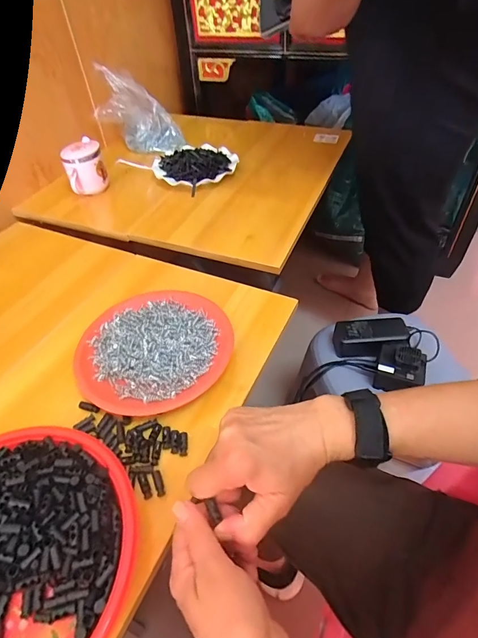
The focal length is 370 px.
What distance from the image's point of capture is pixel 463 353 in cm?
131.2

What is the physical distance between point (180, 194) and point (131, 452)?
562mm

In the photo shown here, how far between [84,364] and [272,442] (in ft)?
0.925

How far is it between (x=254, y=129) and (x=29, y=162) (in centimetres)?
58.2

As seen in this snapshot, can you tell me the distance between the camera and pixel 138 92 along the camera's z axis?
87.9 cm

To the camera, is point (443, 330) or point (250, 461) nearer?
point (250, 461)

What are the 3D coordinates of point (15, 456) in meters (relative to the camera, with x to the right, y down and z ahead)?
(-0.222, 0.136, 0.370)

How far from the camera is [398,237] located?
798 millimetres

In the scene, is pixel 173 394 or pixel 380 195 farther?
pixel 380 195

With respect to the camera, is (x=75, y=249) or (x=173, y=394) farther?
(x=75, y=249)

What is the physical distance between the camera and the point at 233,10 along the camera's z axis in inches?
39.04

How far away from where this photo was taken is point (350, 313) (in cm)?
124.4

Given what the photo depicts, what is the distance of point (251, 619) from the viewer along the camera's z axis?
0.226 m

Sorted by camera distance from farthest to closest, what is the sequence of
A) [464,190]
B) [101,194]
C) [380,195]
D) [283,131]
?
[464,190] → [283,131] → [101,194] → [380,195]

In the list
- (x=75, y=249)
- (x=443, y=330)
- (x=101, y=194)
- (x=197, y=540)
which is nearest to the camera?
(x=197, y=540)

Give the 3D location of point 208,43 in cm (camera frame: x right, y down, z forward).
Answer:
(-8.7, -78.7, 106.3)

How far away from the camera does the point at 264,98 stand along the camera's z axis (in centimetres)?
120.1

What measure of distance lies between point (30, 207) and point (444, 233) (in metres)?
1.287

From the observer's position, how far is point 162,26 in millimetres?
1052

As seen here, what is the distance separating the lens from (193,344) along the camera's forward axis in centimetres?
47.7

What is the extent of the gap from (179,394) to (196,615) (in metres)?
0.230

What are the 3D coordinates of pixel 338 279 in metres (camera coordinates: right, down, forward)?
(0.334, -0.132, 1.245)

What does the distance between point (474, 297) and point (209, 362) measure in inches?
47.93
